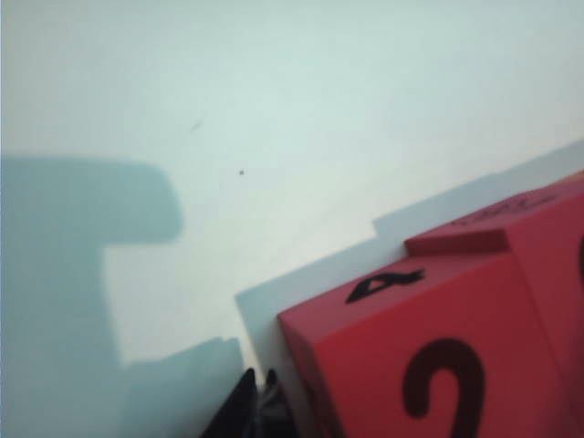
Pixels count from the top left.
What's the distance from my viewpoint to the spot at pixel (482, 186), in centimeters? Maybe 15.3 cm.
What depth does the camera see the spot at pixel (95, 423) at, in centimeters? Roughly 11.9 cm.
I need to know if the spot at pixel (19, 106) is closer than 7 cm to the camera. no
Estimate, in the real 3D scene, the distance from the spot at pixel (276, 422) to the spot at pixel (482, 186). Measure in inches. They're about 4.5 in apart.
